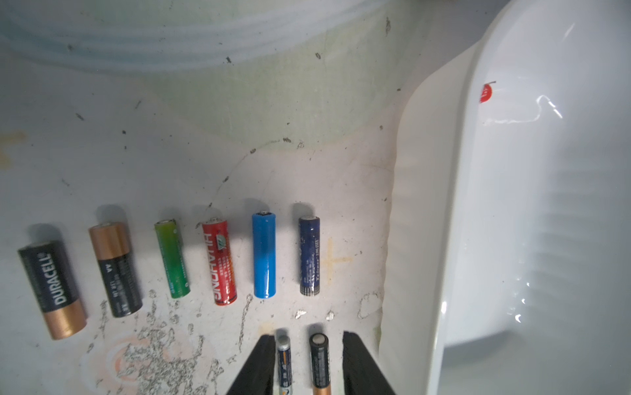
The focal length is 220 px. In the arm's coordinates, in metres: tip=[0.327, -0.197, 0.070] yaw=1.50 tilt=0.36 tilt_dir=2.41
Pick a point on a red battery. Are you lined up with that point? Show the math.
Red battery: at (215, 228)
Going straight down, the gripper lands at: (290, 272)
Error right in the picture ~ -0.043 m
Error up in the picture ~ 0.035 m
Picture right, in the arm's axes = (cos(yaw), sin(yaw)) = (cos(1.50), sin(1.50)) = (0.071, 0.997)
Picture up, in the arm's axes = (-sin(yaw), cos(yaw)) = (-0.997, 0.071)
Move = error right * picture right + error up * picture up = -0.043 * (0.071, 0.997) + 0.035 * (-0.997, 0.071) = (-0.038, -0.040) m
New position = tip + move = (0.327, -0.197) + (-0.038, -0.040) = (0.289, -0.237) m
Distance to move = sqrt((-0.038)**2 + (-0.040)**2) = 0.055 m
Lined up (within 0.02 m)? 0.055 >= 0.02, so no
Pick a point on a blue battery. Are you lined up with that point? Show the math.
Blue battery: at (264, 220)
Going straight down, the gripper lands at: (290, 272)
Error right in the picture ~ -0.017 m
Error up in the picture ~ 0.038 m
Picture right, in the arm's axes = (cos(yaw), sin(yaw)) = (cos(1.50), sin(1.50)) = (0.071, 0.997)
Picture up, in the arm's axes = (-sin(yaw), cos(yaw)) = (-0.997, 0.071)
Move = error right * picture right + error up * picture up = -0.017 * (0.071, 0.997) + 0.038 * (-0.997, 0.071) = (-0.039, -0.014) m
New position = tip + move = (0.327, -0.197) + (-0.039, -0.014) = (0.288, -0.211) m
Distance to move = sqrt((-0.039)**2 + (-0.014)**2) = 0.041 m
Lined up (within 0.02 m)? 0.041 >= 0.02, so no
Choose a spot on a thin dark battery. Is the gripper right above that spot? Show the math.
Thin dark battery: at (283, 347)
Going straight down, the gripper lands at: (290, 272)
Error right in the picture ~ -0.007 m
Error up in the picture ~ -0.046 m
Picture right, in the arm's axes = (cos(yaw), sin(yaw)) = (cos(1.50), sin(1.50)) = (0.071, 0.997)
Picture up, in the arm's axes = (-sin(yaw), cos(yaw)) = (-0.997, 0.071)
Move = error right * picture right + error up * picture up = -0.007 * (0.071, 0.997) + (-0.046) * (-0.997, 0.071) = (0.045, -0.010) m
New position = tip + move = (0.327, -0.197) + (0.045, -0.010) = (0.372, -0.207) m
Distance to move = sqrt(0.045**2 + (-0.010)**2) = 0.046 m
Lined up (within 0.02 m)? 0.046 >= 0.02, so no
